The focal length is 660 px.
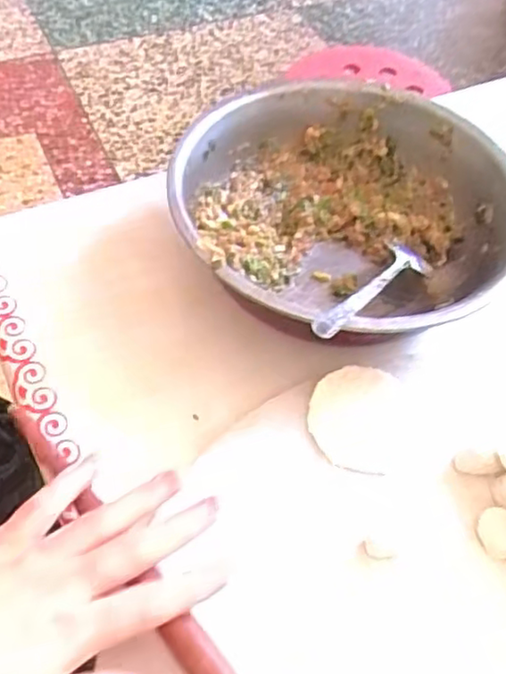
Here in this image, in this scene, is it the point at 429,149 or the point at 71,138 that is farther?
the point at 71,138

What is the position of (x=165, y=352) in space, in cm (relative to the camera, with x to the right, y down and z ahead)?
(-6.0, 1.1, 45.3)

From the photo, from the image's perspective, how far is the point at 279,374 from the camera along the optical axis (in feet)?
1.444

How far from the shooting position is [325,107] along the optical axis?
0.551m

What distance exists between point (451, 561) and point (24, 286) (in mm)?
343

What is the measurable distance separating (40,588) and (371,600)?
17.0 centimetres

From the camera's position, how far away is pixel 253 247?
47.6cm

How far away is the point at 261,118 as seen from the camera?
21.20 inches

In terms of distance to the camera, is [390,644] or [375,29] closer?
[390,644]

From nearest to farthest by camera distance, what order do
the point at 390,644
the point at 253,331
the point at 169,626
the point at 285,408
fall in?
the point at 169,626, the point at 390,644, the point at 285,408, the point at 253,331

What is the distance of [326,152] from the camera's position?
0.568 meters

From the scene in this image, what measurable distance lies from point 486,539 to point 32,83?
5.527ft

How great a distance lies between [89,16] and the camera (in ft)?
6.278

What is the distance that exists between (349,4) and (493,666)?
2081 millimetres

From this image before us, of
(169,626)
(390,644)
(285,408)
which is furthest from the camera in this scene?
(285,408)

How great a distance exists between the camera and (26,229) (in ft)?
1.717

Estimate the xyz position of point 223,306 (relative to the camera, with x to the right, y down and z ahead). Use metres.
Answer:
(-0.021, -0.021, 0.468)

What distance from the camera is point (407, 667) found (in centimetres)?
33.1

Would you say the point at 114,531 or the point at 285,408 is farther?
the point at 285,408

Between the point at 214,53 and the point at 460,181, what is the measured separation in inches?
59.28

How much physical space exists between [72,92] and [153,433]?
1.480 metres

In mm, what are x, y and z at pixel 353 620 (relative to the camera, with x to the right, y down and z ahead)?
(52, 147, 339)

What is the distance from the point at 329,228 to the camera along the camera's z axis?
1.760ft
